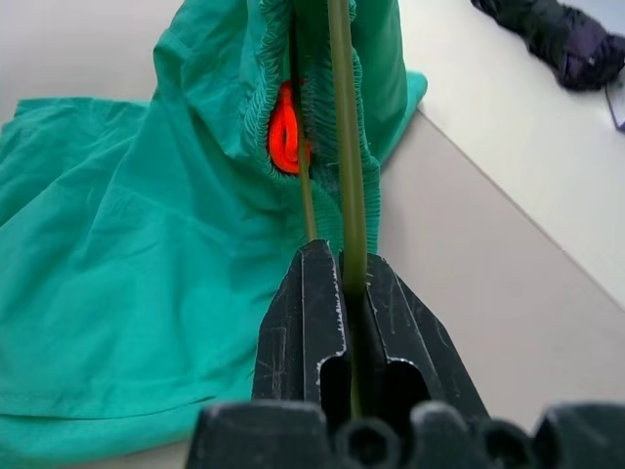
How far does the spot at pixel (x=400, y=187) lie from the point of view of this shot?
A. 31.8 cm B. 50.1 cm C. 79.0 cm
A
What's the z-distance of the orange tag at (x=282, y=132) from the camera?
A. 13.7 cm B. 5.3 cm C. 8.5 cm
A
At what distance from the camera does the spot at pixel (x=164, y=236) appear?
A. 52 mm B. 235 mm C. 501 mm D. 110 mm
B
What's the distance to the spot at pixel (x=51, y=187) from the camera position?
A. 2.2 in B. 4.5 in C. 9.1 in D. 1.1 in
C
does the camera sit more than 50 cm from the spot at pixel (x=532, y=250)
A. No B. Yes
A
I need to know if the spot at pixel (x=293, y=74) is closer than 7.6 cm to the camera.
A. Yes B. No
B
